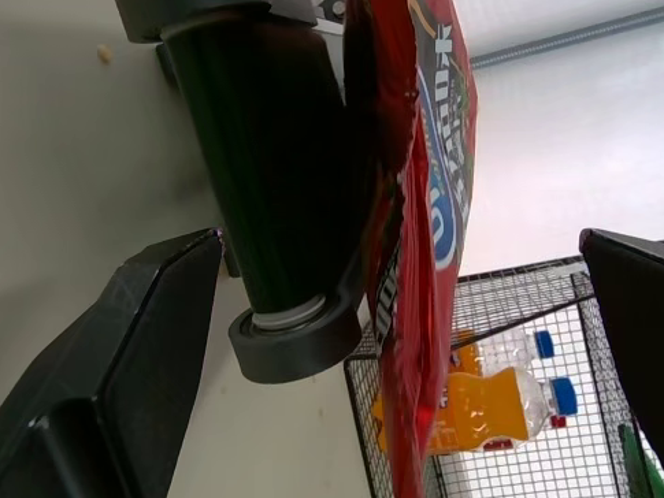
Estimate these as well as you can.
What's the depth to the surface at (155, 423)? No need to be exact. Its depth is about 0.07m.
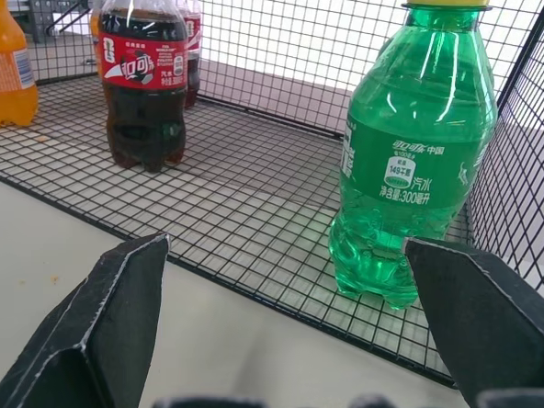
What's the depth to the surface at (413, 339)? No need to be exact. Its depth is about 0.19m.
